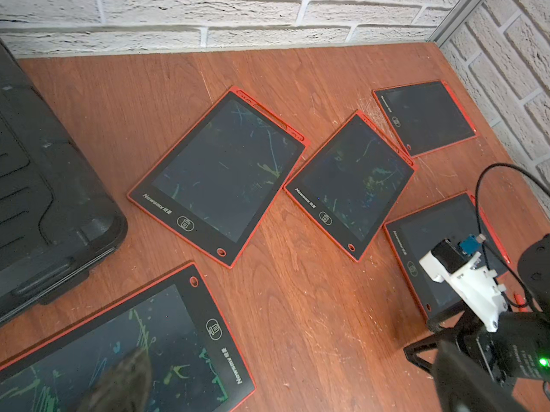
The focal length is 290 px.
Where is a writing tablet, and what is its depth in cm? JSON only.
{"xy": [345, 187], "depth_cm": 44.0}
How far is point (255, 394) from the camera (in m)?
0.301
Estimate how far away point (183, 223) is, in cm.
34.0
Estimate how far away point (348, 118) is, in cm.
50.4
